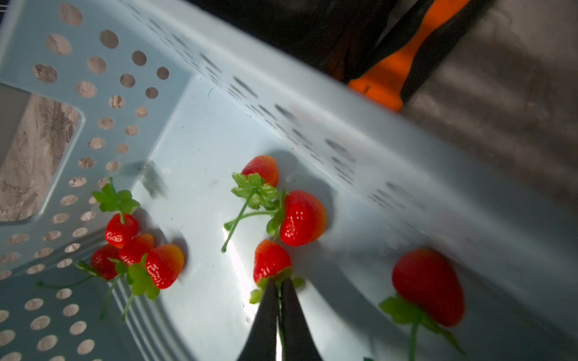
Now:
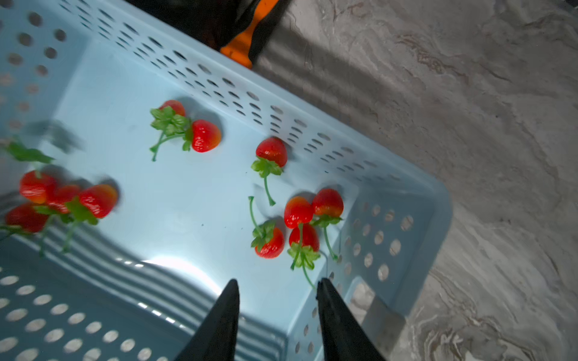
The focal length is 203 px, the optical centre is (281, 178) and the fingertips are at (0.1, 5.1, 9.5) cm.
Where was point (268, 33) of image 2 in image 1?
[445, 51]
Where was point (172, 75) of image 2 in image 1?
[271, 123]
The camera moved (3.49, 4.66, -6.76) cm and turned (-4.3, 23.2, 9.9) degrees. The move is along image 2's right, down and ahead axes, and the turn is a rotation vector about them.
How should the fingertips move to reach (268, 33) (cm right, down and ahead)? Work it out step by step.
Same point in image 1: (445, 51)
Lens distortion: small
Without the rotation = (445, 51) rotated by (4.3, -23.2, -9.9) degrees = (323, 38)
Parallax in x = 323 - 268 = 55 px
Pixels from centre = 323 - 281 = 42 px
Depth = (focal length * move right - pixels from centre * move ahead) / parallax = (203 * 3.49 - 42 * (-6.76)) / 55 = (708.47 - (-283.92)) / 55 = 992.39 / 55 = 18.0 cm
Right of the camera: about -1.2 cm
Down from the camera: about -12.0 cm
Offset = (right, down, depth) - fingertips = (-1.2, -12.0, 18.0) - (0.1, 5.1, 9.5) = (-1.3, -17.1, 8.5) cm
Would the fingertips close on that exact spot? no
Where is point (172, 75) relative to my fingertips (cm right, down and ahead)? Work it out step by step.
Same point in image 1: (271, 123)
Lens distortion: small, but non-square pixels can throw off triangulation
Depth by eye: about 15.9 cm
Right of the camera: about -8.6 cm
Down from the camera: about -7.5 cm
Offset = (right, down, depth) - fingertips = (-8.6, -7.5, 15.9) - (0.1, 5.1, 9.5) = (-8.7, -12.6, 6.4) cm
Would the fingertips close on that exact spot? no
